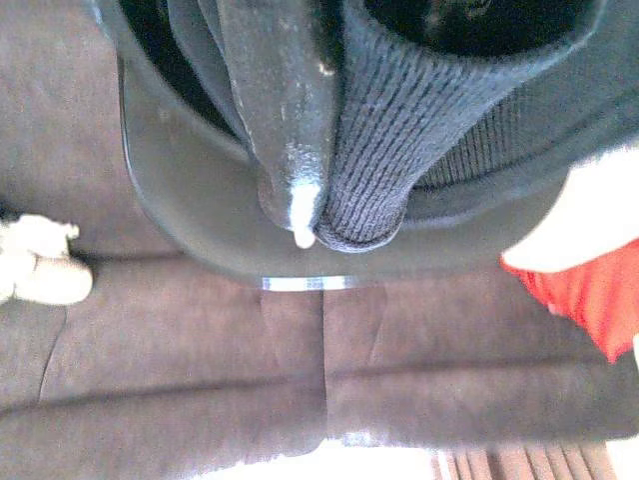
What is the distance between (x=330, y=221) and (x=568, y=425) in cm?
114.6

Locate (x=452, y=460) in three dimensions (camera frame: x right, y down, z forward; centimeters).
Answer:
(37.9, 59.4, 110.5)

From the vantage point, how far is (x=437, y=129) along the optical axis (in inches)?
2.50

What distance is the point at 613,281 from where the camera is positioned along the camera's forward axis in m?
0.814

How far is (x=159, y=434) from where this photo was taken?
83.8cm

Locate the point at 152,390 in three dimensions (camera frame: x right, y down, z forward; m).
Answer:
(-0.355, 0.309, 0.858)

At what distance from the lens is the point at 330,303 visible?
0.932 meters

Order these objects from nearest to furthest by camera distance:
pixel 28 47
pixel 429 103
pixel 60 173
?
pixel 429 103, pixel 28 47, pixel 60 173

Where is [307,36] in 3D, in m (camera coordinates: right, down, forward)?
(-0.001, -0.029, 0.056)

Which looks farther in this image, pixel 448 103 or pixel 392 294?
pixel 392 294

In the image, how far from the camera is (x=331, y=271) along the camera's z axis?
1.171 ft

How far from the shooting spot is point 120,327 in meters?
0.834

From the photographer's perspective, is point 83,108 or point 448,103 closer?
point 448,103

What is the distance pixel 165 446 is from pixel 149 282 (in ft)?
1.135

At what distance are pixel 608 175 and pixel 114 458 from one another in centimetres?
102.8

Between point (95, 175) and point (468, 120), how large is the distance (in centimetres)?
70.0

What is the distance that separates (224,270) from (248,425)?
2.064ft

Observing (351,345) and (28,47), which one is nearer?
(28,47)

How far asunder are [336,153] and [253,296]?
84.6cm

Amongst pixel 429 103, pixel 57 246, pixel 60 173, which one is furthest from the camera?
pixel 57 246

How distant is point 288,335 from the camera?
2.972 ft

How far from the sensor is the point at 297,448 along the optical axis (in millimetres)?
884

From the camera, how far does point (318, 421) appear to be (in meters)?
0.902
